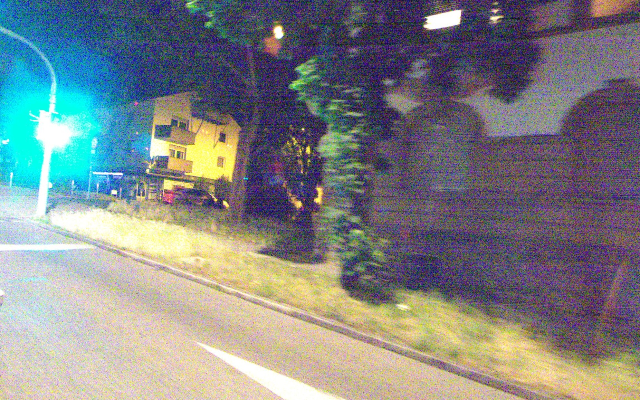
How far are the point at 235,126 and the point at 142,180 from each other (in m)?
12.2

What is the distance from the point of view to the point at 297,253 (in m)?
9.39

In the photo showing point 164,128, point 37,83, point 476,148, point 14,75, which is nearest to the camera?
point 476,148

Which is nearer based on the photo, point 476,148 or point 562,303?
point 562,303

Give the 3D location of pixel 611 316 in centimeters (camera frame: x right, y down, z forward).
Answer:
(506, 195, 581)

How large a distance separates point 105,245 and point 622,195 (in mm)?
10088

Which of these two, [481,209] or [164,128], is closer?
[481,209]

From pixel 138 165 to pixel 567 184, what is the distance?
33548mm

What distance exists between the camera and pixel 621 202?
5.75 m

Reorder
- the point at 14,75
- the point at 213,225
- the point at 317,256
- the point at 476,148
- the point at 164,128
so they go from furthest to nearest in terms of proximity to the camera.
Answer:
the point at 164,128, the point at 14,75, the point at 213,225, the point at 317,256, the point at 476,148

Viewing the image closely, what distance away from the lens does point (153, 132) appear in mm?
31182

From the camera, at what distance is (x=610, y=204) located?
585 centimetres

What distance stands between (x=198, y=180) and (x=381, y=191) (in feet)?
91.5

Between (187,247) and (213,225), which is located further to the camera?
(213,225)

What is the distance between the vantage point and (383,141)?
5.68 meters

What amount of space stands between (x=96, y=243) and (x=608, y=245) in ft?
33.0

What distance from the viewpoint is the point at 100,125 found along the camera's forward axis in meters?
36.1

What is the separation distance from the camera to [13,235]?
7637mm

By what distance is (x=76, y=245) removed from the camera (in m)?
7.38

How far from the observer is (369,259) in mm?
5221

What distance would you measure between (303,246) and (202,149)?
2875 cm

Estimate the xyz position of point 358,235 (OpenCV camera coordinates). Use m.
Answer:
(0.56, 0.50, 4.95)

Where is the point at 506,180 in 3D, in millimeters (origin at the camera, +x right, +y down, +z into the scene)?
(3711, -366, 6728)
